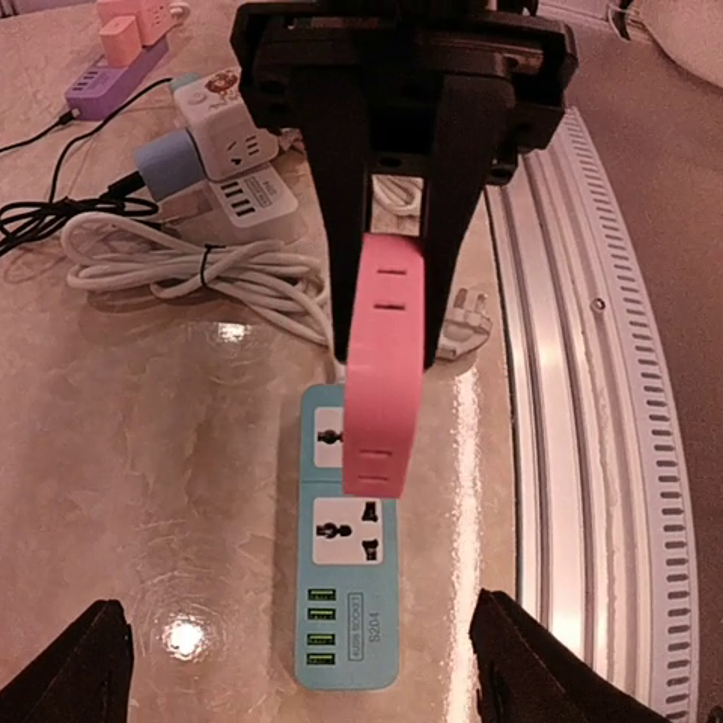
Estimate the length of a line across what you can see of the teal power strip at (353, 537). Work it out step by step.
Real size ≈ 4.8 cm
Edges: (298, 537), (396, 537)
Apparent size = 396 - 298 = 98 px
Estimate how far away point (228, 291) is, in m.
0.34
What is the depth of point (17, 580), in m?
0.26
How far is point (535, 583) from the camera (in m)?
0.26
